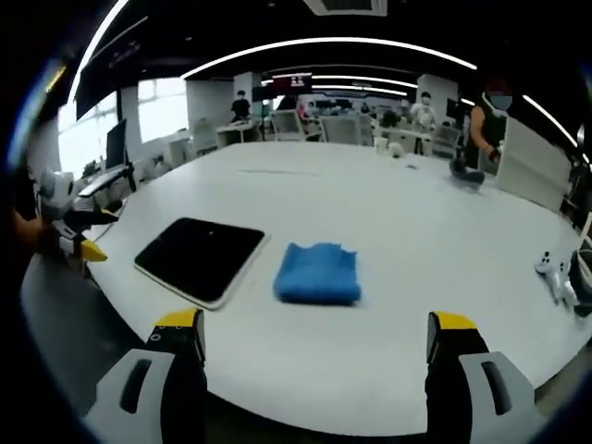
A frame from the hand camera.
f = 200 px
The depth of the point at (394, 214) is 0.38 metres.
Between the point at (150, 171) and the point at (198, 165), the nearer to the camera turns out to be the point at (198, 165).
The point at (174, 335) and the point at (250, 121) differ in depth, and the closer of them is the point at (174, 335).
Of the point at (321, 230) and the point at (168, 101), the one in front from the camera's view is the point at (321, 230).
